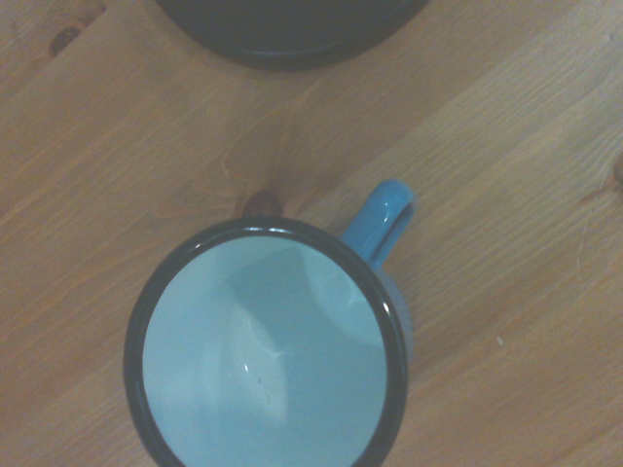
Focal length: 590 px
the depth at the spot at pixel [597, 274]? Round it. Close to 23 centimeters.
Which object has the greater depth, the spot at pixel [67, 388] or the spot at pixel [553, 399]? The spot at pixel [67, 388] is deeper.
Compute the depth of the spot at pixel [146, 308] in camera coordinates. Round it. That's 20 centimeters.
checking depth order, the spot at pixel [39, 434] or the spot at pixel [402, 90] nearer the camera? Pretty sure it's the spot at pixel [402, 90].
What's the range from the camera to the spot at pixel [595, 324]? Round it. 22 centimeters, roughly.
